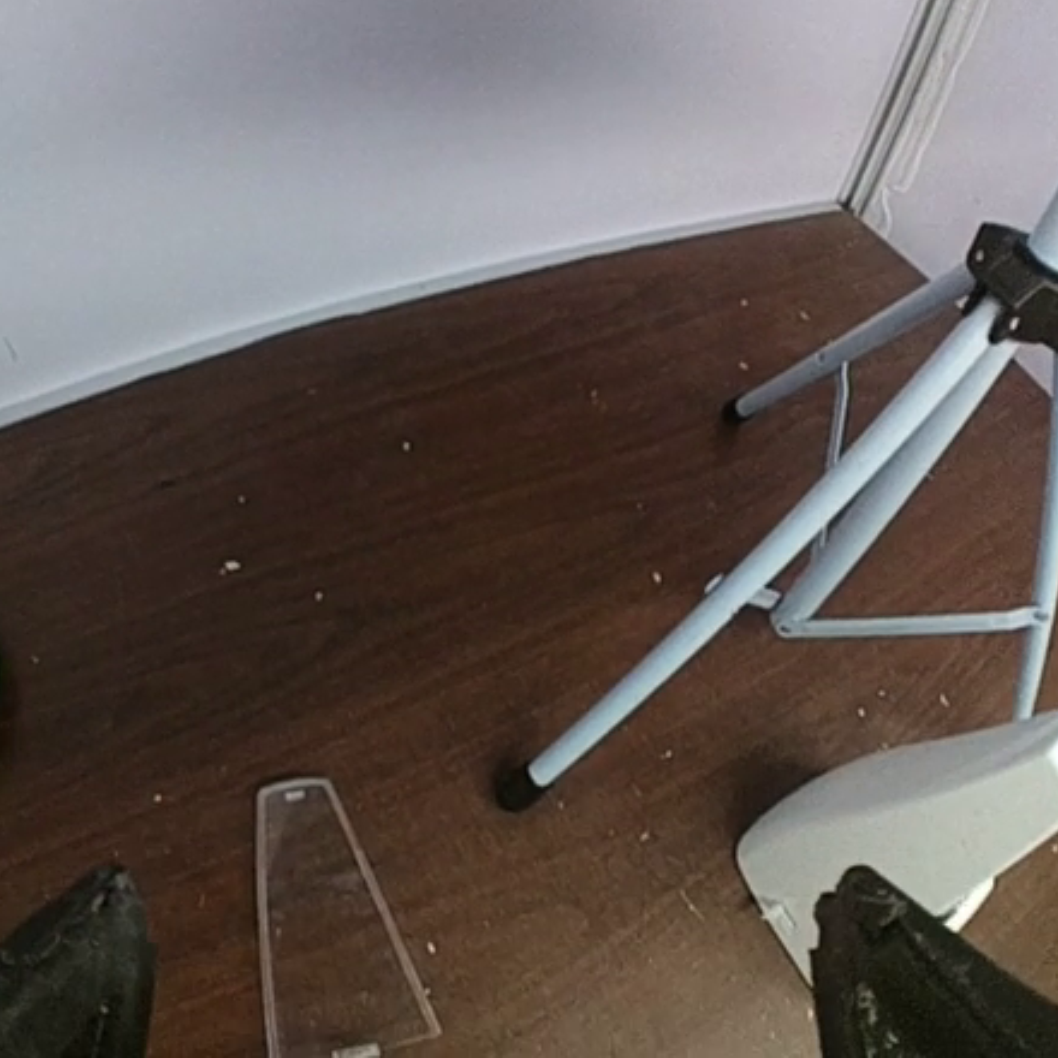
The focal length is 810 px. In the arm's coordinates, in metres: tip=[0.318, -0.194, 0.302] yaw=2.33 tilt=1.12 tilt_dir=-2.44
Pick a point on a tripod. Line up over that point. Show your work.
Tripod: pixel (1018, 287)
Going straight down, the gripper lands at: (409, 1025)
Error right in the image ≈ 0.184 m
Error up in the image ≈ 0.185 m
Image right, in the arm's axes = (cos(yaw), sin(yaw)) = (cos(2.33), sin(2.33)) = (-0.688, 0.725)
Image up, in the arm's axes = (-sin(yaw), cos(yaw)) = (-0.725, -0.688)
Move = error right × image right + error up × image up = 0.184 × (-0.688, 0.725) + 0.185 × (-0.725, -0.688) = (-0.261, 0.006) m
Target = tip + move = (0.318, -0.194) + (-0.261, 0.006) = (0.057, -0.188) m
Distance to move = √((-0.261)² + 0.006²) = 0.261 m
Lined up before moving (within 0.02 m)? 0.261 ≥ 0.02, so no
